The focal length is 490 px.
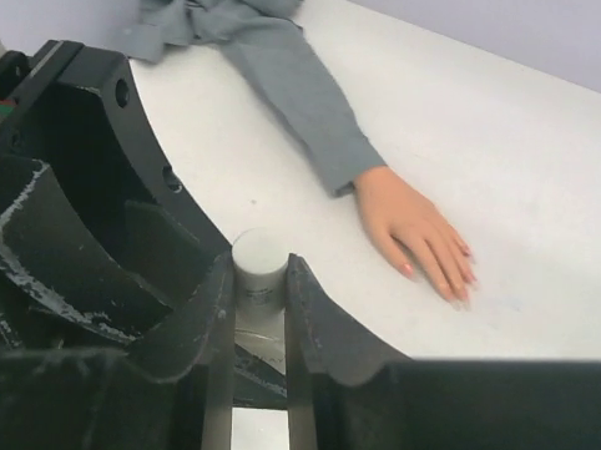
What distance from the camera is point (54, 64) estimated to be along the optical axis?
0.119m

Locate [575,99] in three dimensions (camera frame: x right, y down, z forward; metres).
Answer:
(0.399, -0.184, 0.728)

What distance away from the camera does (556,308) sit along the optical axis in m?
0.551

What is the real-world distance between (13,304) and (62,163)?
1.60 inches

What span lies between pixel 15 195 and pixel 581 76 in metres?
0.820

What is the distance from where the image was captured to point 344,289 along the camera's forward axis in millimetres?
541

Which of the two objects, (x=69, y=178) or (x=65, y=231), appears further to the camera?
(x=69, y=178)

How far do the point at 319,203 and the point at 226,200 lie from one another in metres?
0.114

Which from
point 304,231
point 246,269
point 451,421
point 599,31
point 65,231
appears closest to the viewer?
point 451,421

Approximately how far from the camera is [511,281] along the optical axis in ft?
1.850

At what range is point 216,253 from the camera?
16.0 centimetres

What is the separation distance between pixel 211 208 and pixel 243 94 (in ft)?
0.644

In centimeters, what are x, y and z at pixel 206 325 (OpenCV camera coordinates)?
(-1.8, 1.9, 9.2)

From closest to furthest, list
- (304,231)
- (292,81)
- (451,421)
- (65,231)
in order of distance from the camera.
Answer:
(451,421)
(65,231)
(304,231)
(292,81)

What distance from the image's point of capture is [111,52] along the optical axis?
12.7 centimetres

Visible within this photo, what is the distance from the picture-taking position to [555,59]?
73.0cm

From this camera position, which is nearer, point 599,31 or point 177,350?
point 177,350

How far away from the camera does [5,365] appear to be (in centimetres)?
3.4

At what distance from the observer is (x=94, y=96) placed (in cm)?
11.7

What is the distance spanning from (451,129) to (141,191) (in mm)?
607

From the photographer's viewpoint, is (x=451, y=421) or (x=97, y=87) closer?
(x=451, y=421)

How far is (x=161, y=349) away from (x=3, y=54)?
88mm

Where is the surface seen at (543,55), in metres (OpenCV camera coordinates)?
(0.357, -0.251, 0.734)
